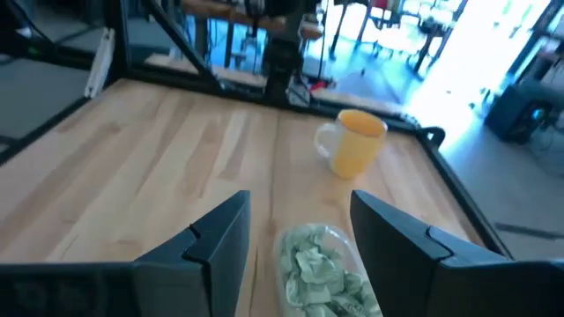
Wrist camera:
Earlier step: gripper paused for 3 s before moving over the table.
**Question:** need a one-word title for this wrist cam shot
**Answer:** Workbench

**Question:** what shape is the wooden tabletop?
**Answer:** It looks like a flat rectangle with straight edges.

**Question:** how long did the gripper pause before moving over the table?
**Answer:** It paused for 3 s.

**Question:** Distance from camera: which is greater, the tub near 319,263 or the mug near 354,143?
**Answer:** mug

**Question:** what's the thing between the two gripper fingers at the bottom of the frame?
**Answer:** clear container of pale green pieces

**Question:** How wide is the mug near 354,143, so I know how far to open the claw, in millimetres? Leave out the unit.
**Answer:** 112

